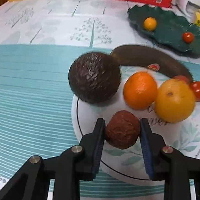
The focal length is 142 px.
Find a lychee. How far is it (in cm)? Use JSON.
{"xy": [122, 129], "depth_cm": 10.3}
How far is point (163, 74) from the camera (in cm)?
23.3
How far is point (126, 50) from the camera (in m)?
0.215
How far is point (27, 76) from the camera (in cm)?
18.4
